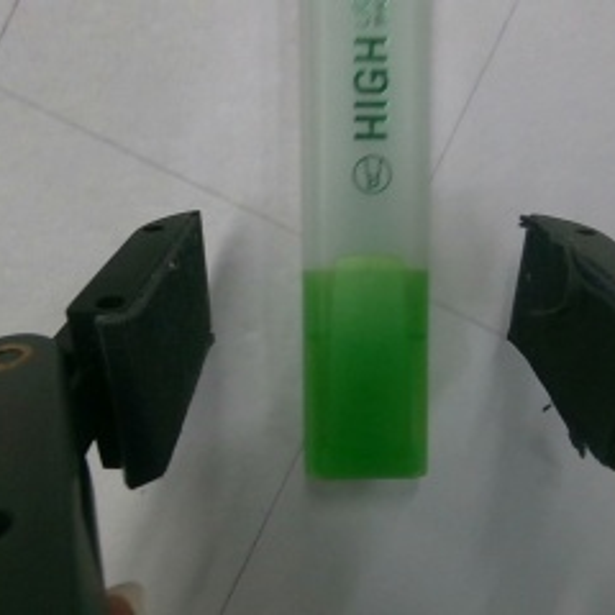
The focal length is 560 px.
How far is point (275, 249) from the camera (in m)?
0.117
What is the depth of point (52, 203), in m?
0.116
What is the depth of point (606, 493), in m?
0.118
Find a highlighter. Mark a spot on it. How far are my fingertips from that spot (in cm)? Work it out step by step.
Where the fingertips would meet: pixel (350, 283), depth ≈ 10.8 cm
Highlighter: pixel (365, 257), depth ≈ 10.9 cm
Ahead = object depth - fingertip depth = 10.9 - 10.8 = 0.1 cm
Right of the fingertips ≈ 0.3 cm
Down from the fingertips ≈ -0.5 cm
Distance = sqrt(ahead^2 + right^2 + down^2) = sqrt(0.1^2 + 0.3^2 + (-0.5)^2) = 0.6 cm
